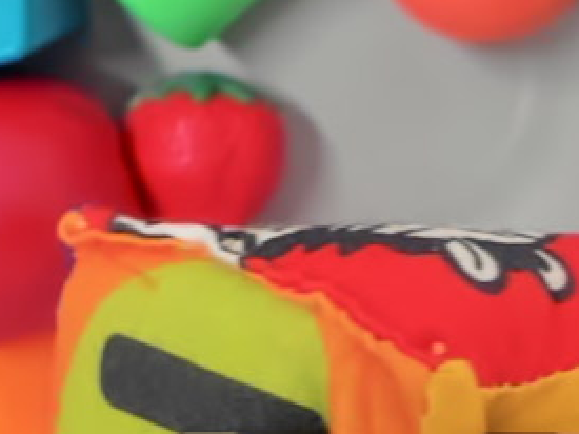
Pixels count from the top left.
Q1. Any idea how far pixel (x=9, y=57) is from pixel (x=422, y=53) in mm?
A1. around 117 mm

Q2. Any idea how far pixel (x=510, y=203) is from pixel (x=238, y=137) in mm?
A2. around 93 mm

Q3. Any idea how far pixel (x=270, y=108) is from pixel (x=196, y=57) in mm?
A3. around 35 mm

Q4. What depth would a depth sensor at the camera report for pixel (x=9, y=57) in mm?
A4. around 281 mm

Q5. i need the depth for pixel (x=196, y=57)
(in mm)
A5. around 329 mm

Q6. Give me the depth of pixel (x=270, y=108). (in mm)
A6. around 308 mm

